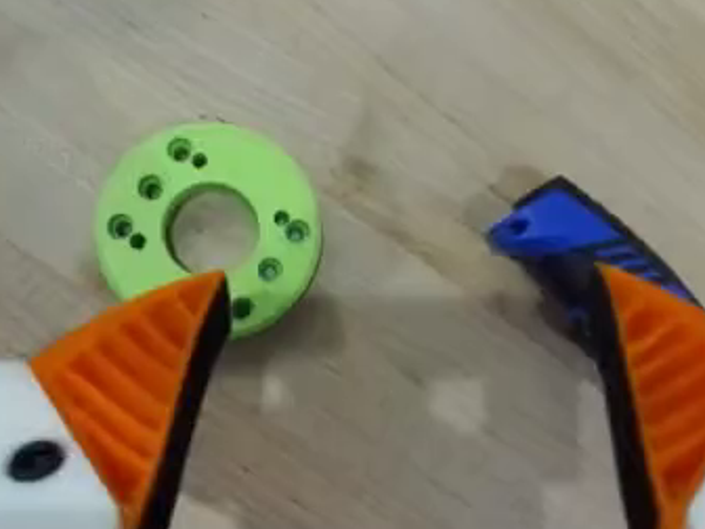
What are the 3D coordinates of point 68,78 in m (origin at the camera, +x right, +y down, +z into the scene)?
(-0.119, -0.078, 0.328)

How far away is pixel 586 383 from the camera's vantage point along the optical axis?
348 millimetres

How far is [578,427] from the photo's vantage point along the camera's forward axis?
346 mm

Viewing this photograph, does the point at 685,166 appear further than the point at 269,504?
Yes

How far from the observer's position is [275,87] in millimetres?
340

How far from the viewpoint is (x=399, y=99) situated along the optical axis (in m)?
0.348

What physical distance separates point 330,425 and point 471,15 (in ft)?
0.651

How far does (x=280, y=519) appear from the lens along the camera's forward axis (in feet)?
1.062

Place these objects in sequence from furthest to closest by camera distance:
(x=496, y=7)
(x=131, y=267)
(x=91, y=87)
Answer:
(x=496, y=7) > (x=91, y=87) > (x=131, y=267)

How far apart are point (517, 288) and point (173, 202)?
0.511 feet

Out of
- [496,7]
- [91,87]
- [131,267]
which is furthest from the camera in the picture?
[496,7]

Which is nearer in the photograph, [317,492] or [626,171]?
[317,492]

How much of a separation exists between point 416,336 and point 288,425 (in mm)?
67

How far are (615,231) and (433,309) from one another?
8.6 centimetres

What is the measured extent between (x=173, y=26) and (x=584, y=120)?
0.193 m

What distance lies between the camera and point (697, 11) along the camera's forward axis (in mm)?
374

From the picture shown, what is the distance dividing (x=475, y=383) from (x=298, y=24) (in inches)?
7.05

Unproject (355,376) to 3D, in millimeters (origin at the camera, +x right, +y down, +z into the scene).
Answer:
(2, 49, 333)

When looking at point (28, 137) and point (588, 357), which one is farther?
point (588, 357)

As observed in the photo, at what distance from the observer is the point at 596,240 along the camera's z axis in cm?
30.3

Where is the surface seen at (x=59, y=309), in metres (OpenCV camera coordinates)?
(-0.119, 0.018, 0.319)

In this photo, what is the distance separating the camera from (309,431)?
0.328 m

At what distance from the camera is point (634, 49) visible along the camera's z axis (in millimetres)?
367
